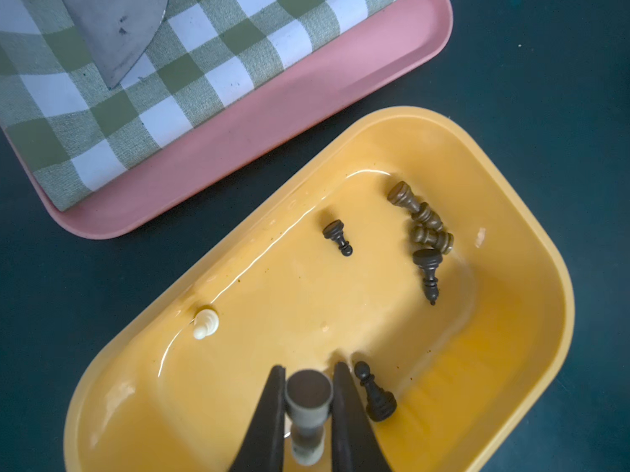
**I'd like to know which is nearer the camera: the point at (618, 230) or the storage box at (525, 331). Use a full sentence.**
Of the point at (618, 230) and the storage box at (525, 331), the one in front from the camera's view is the storage box at (525, 331).

